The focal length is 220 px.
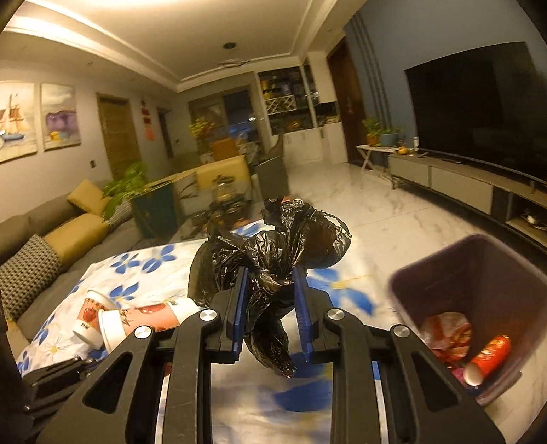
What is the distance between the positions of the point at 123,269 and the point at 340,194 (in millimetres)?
2288

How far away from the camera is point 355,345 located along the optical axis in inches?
2.42

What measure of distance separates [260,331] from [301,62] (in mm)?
5351

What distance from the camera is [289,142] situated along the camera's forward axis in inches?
183.96

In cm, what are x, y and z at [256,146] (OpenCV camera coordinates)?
(-29.3, -129.7, 359.9)

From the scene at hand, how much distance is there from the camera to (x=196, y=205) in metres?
1.70

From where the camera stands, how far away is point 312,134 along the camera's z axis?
15.030ft

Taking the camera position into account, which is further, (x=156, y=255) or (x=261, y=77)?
(x=261, y=77)

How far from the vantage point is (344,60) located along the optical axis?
9.482ft

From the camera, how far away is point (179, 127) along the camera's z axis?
14.606ft

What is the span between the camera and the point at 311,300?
90 mm

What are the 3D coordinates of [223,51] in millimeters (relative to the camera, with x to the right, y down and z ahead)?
(-916, -3165, 3065)

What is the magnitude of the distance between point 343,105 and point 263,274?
4.41 meters

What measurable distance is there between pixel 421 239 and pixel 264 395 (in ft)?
4.77

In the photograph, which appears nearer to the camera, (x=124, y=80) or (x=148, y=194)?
(x=148, y=194)

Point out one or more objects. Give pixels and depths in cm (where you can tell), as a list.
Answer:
- black trash bag (272, 244): 14.4 cm
- purple bin (483, 273)

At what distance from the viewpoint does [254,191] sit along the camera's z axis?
7.200 ft

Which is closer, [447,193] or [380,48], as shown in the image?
[447,193]
